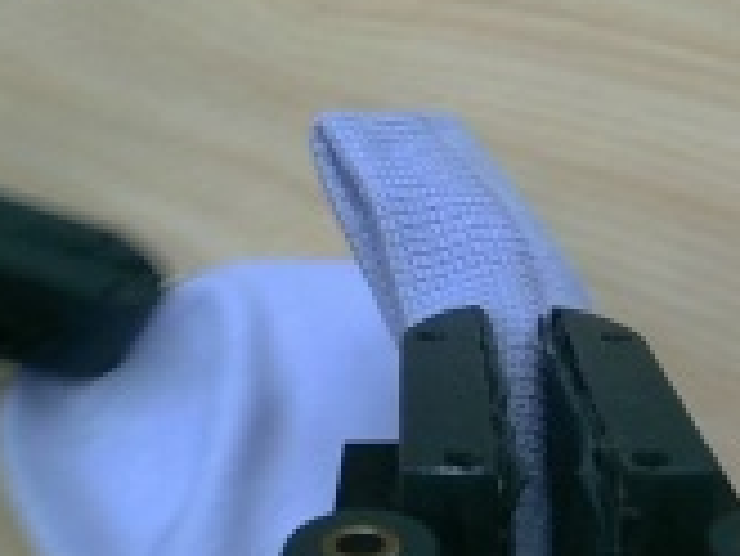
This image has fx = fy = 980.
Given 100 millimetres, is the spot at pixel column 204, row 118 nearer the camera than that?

no

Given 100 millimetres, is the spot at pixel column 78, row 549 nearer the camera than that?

no

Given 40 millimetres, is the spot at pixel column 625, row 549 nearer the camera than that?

no

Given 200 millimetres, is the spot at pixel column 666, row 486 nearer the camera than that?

yes

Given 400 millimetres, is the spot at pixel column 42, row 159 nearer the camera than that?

yes

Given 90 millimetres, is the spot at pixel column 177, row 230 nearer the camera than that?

no

